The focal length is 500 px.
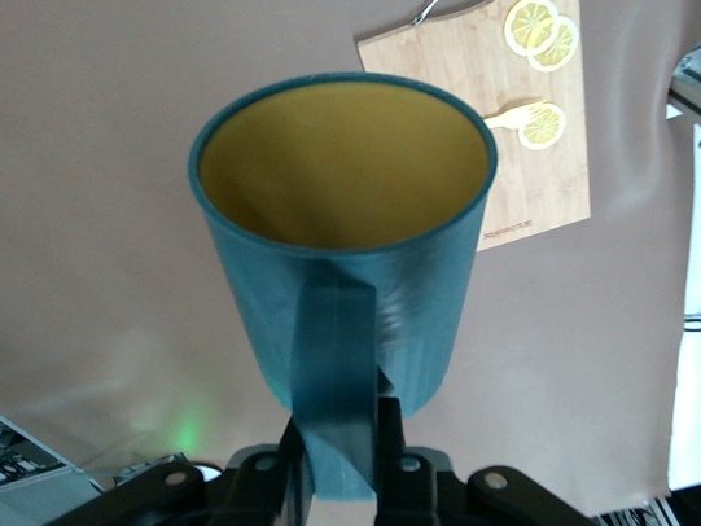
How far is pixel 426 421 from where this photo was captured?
100.3 centimetres

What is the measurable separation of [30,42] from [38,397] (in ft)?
1.992

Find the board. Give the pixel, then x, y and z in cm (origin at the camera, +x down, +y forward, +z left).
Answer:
(542,189), at (-9.9, 65.9, -25.8)

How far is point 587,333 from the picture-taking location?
87.0 cm

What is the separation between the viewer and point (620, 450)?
1136mm

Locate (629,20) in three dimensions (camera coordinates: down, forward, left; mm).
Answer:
(-270, 531, -309)

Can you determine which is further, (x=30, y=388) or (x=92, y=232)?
(x=30, y=388)

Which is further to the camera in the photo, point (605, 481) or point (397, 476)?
point (605, 481)

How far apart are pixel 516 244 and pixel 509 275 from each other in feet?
0.197

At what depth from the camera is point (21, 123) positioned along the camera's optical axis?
582 mm

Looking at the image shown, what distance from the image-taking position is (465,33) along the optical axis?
526mm

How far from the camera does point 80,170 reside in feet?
2.038

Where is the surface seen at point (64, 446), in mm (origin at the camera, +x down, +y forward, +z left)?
(344, 973, 535)

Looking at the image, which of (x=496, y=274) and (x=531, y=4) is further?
(x=496, y=274)

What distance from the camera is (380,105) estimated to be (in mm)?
159

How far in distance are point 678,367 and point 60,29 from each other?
3.708ft

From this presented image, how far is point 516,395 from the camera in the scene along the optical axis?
97.1 cm

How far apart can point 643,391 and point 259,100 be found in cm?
110.3
